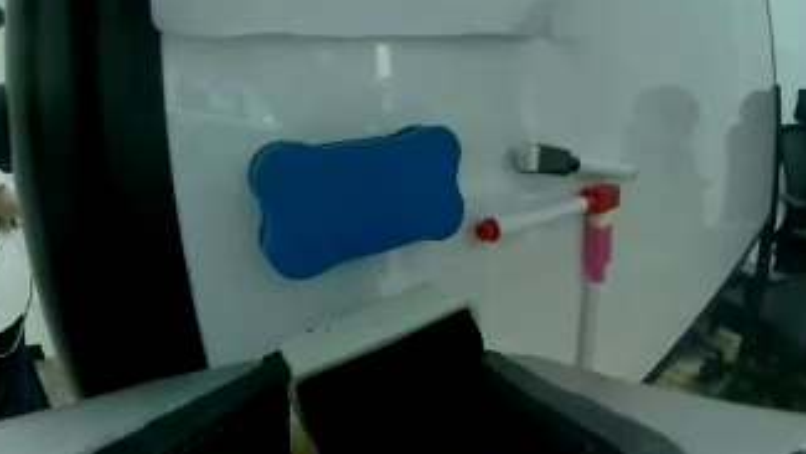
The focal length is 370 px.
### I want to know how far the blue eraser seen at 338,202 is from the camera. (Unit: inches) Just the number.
4.4

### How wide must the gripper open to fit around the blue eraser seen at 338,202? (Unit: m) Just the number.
0.037

